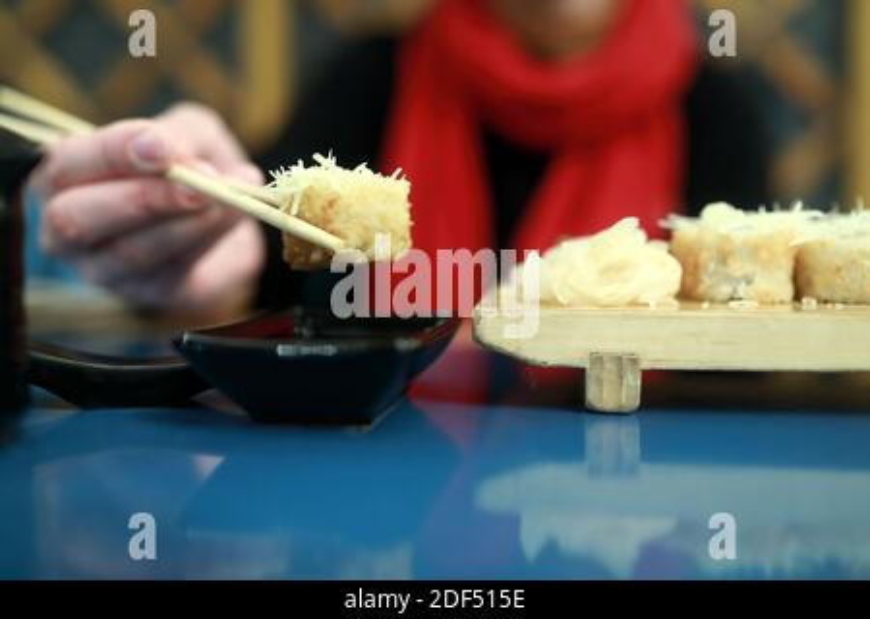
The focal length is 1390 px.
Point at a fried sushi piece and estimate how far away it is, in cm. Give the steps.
Pixel: (739, 254)
Edge pixels: (677, 258), (797, 250)
Size in the image = √((797 − 677)² + (258 − 250)²) = 120 px
Real size ≈ 4.2 cm
Distance = focal length × real size ÷ size in the image = 1390 × 4.2 ÷ 120 = 48.6 cm
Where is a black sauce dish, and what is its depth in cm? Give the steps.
Pixel: (316, 364)
Edge pixels: (192, 366), (443, 351)
Size in the image = √((443 − 192)² + (366 − 351)²) = 251 px
Real size ≈ 8.0 cm
Distance = focal length × real size ÷ size in the image = 1390 × 8.0 ÷ 251 = 44.3 cm
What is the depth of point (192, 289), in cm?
67.0
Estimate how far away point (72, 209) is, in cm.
56.6
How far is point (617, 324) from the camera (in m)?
0.463
